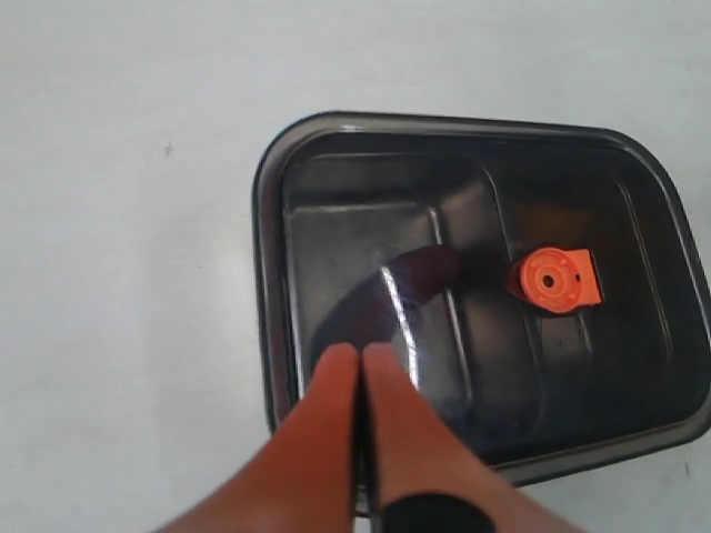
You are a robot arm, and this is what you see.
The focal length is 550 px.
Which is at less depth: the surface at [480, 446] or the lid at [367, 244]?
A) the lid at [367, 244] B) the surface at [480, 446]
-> B
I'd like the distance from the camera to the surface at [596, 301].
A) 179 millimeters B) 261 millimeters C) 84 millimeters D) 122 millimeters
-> B
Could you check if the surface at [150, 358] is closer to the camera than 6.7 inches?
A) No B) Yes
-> A
